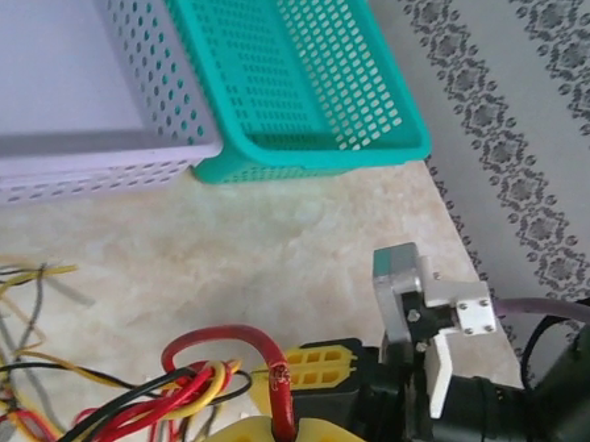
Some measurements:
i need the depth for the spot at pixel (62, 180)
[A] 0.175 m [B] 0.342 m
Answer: [B]
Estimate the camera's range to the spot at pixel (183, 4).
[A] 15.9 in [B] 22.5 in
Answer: [A]
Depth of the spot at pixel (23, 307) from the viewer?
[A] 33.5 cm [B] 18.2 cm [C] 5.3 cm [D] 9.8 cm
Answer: [A]
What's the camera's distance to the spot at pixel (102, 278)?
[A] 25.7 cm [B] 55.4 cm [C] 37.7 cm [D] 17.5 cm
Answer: [C]
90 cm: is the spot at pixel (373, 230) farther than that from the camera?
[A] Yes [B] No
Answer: [B]
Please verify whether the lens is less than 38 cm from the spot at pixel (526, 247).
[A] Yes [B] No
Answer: [B]
